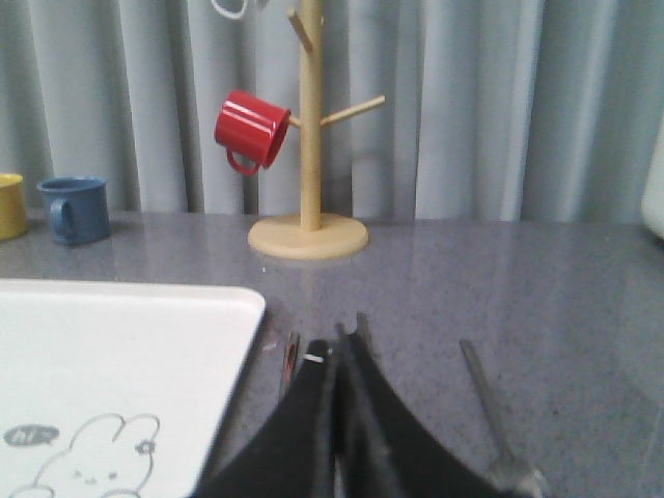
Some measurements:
1. Which side of the fingers is the spoon handle at (473, 363) on, and how far over, in cm?
right 10
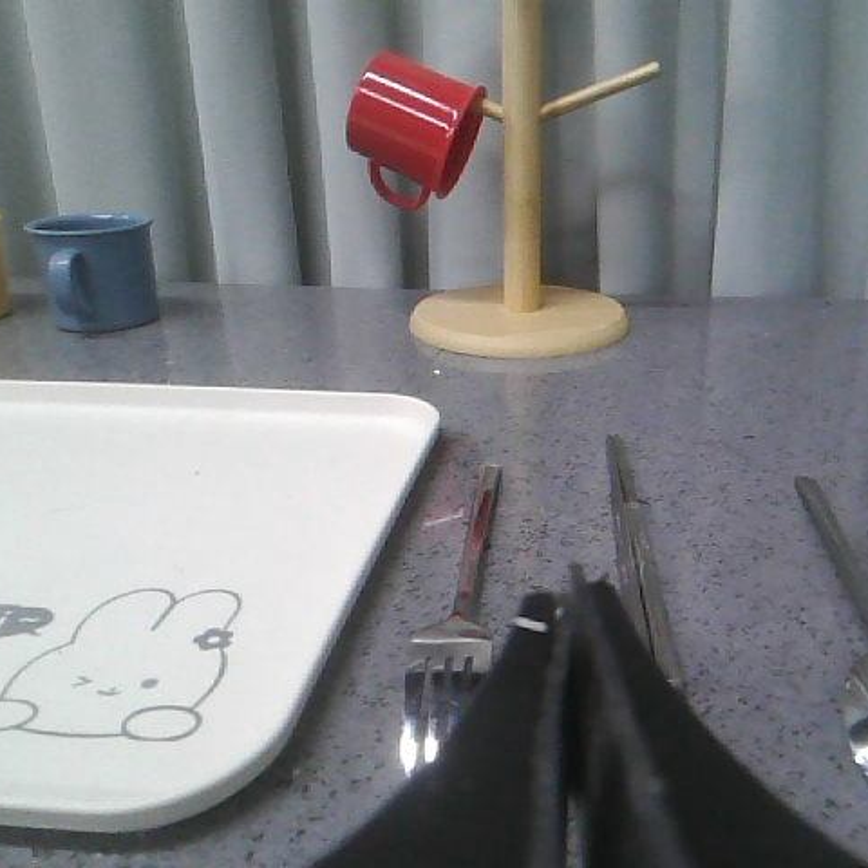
2. Which side of the fingers is the spoon handle at (849, 570) on, and how far over, in cm?
right 10
